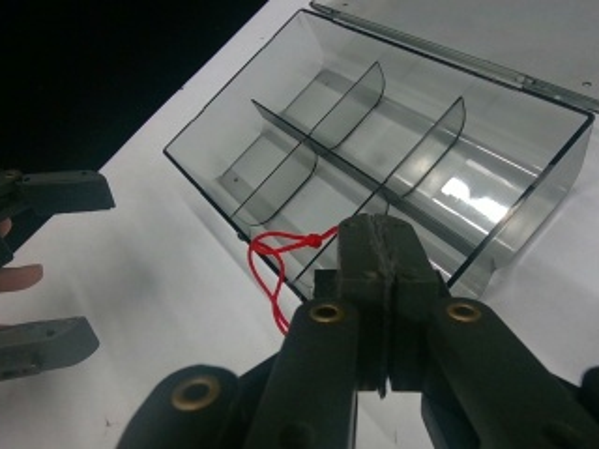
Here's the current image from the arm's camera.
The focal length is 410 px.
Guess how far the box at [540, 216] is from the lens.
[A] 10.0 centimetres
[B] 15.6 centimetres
B
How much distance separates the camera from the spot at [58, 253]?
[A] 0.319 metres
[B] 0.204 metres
A
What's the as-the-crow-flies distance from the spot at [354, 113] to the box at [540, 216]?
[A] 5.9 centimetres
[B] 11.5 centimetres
B
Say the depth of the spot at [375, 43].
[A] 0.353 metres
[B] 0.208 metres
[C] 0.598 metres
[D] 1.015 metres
B
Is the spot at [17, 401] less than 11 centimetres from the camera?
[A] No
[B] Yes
A
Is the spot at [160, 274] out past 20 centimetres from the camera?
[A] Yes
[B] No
A
